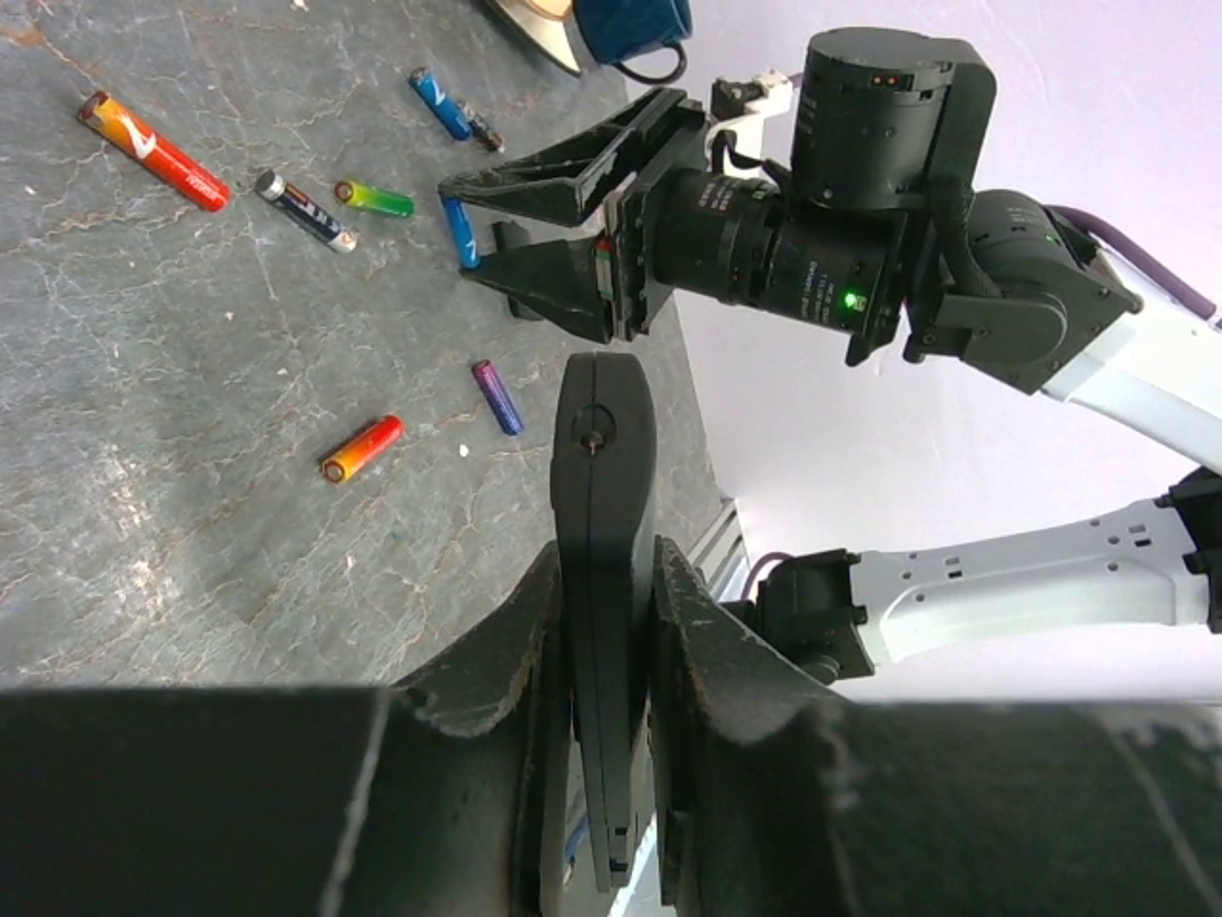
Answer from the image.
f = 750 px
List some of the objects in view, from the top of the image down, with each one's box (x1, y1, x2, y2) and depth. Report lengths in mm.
- orange and red battery: [80, 92, 231, 212], 210 mm
- black and silver battery: [254, 170, 357, 252], 266 mm
- green battery: [334, 181, 414, 218], 307 mm
- purple battery: [472, 359, 525, 436], 386 mm
- orange and red battery: [323, 415, 405, 483], 277 mm

